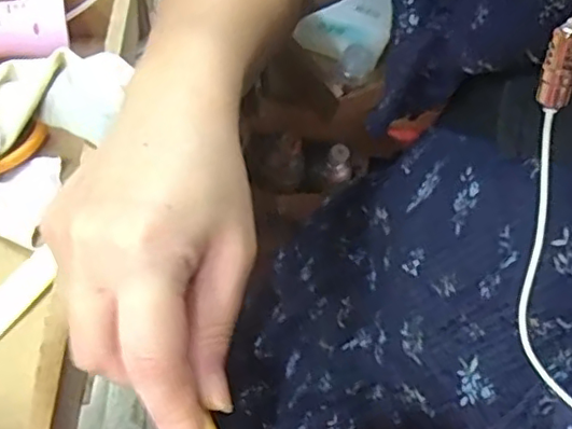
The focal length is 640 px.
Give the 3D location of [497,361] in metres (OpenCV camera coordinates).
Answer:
(0.083, 0.058, 0.261)

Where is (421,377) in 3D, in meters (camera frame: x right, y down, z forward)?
(0.061, 0.073, 0.297)

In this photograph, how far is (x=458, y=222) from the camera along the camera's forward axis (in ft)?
0.893

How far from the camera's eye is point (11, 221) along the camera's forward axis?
14.63 inches

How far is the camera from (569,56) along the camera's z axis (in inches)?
6.76

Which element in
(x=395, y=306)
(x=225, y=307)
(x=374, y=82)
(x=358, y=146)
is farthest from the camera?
(x=358, y=146)

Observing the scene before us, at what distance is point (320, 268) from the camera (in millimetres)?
385

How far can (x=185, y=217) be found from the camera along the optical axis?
218mm

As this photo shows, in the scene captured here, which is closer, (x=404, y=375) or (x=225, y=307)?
(x=225, y=307)

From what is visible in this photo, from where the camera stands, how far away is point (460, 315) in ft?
0.877

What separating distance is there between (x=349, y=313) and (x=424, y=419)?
0.229ft

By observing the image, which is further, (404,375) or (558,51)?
(404,375)

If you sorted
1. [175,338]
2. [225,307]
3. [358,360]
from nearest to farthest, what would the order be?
[175,338], [225,307], [358,360]

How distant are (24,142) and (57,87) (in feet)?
0.136

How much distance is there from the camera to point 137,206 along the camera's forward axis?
21.3cm

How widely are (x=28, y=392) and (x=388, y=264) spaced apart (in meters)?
0.193

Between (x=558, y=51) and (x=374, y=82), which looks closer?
(x=558, y=51)

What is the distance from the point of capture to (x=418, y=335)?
0.288 metres

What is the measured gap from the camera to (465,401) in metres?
0.278

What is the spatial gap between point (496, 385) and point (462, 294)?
37mm

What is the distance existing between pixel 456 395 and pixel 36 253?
23.3 cm

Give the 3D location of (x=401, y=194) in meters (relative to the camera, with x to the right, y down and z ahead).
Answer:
(0.055, -0.010, 0.313)

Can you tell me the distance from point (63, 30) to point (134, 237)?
28.3 cm
